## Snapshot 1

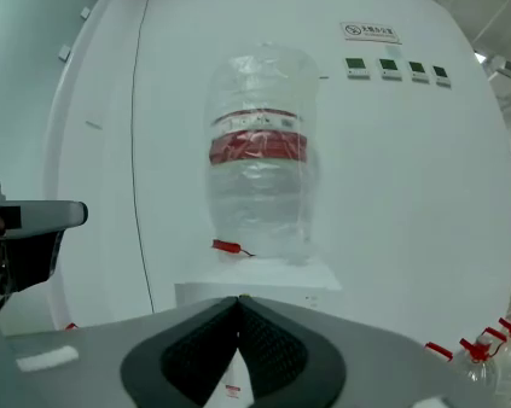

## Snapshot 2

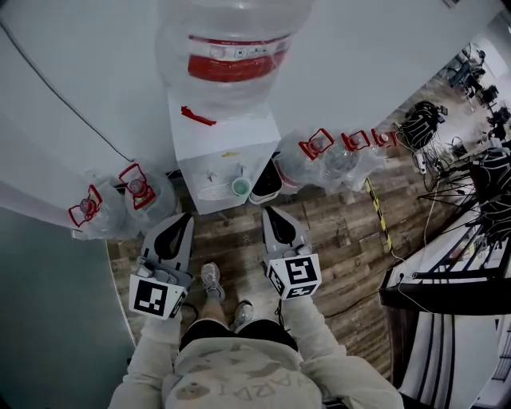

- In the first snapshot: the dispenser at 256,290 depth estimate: 11.2 inches
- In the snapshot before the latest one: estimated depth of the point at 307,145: 14.9 inches
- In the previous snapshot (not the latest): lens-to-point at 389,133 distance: 20.6 inches
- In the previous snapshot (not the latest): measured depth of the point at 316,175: 21.9 inches
